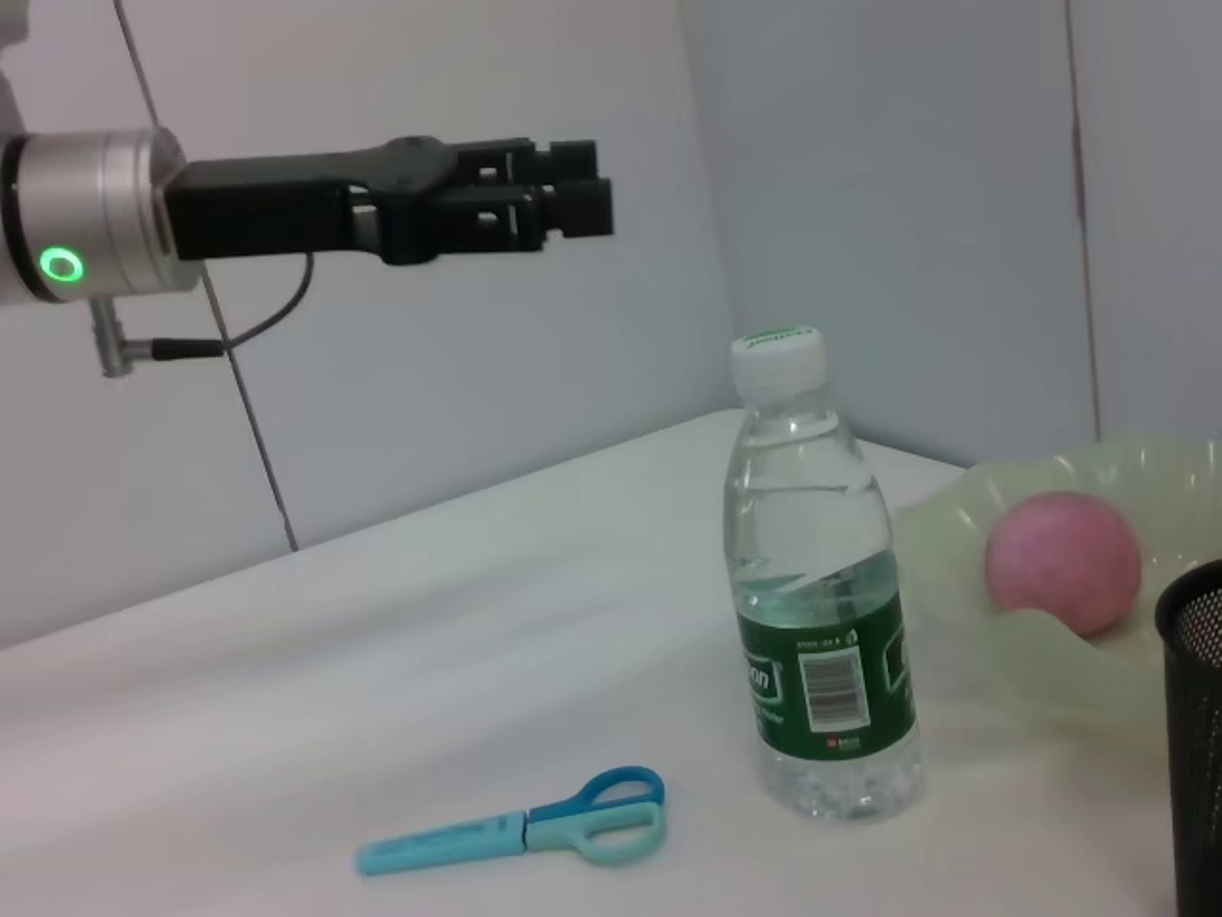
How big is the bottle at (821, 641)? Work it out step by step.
Real size ~ 18.0 cm
Edges: (779, 331), (846, 820)
Size in pixels = sqrt((846 - 779)**2 + (820 - 331)**2) = 494 px
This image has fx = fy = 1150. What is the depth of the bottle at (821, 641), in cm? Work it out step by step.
Depth = focal length * real size / size in pixels = 1150 * 18.0 / 494 = 41.9 cm
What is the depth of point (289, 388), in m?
0.819
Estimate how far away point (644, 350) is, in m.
0.941
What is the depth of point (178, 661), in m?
0.688
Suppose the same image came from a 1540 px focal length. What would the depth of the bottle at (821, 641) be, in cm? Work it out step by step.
Depth = focal length * real size / size in pixels = 1540 * 18.0 / 494 = 56.1 cm
